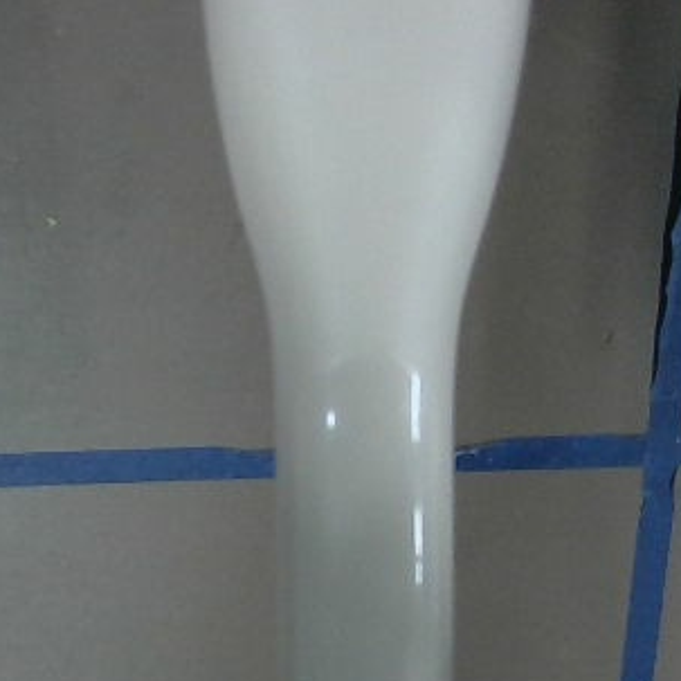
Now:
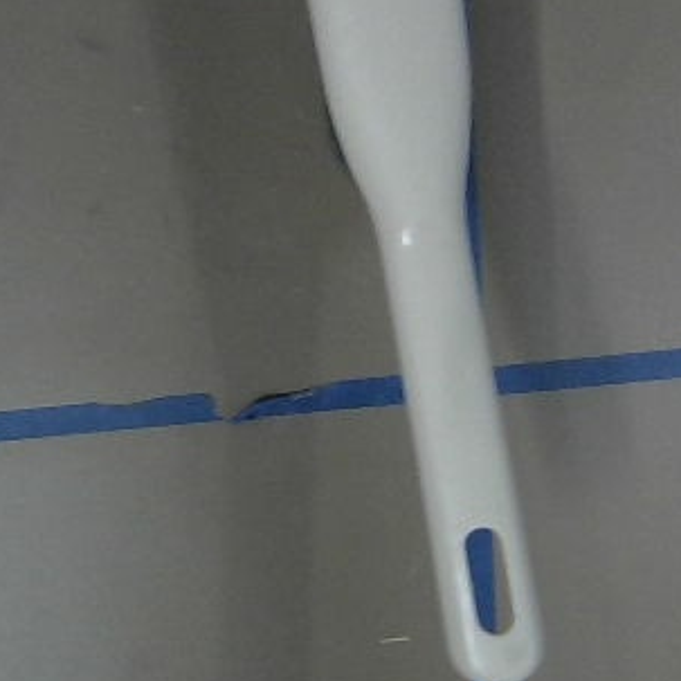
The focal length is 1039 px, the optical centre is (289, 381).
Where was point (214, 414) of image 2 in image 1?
hidden
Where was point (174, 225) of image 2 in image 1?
hidden
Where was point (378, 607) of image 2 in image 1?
out of view
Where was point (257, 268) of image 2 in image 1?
hidden
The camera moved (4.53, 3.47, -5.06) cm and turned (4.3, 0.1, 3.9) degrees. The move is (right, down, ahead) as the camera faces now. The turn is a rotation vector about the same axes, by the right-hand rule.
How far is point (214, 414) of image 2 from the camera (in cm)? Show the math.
In image 1: hidden, so can't triangulate
Estimated depth ≈ 34.0 cm
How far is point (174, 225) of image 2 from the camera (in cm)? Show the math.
In image 1: hidden, so can't triangulate
Estimated depth ≈ 32.4 cm
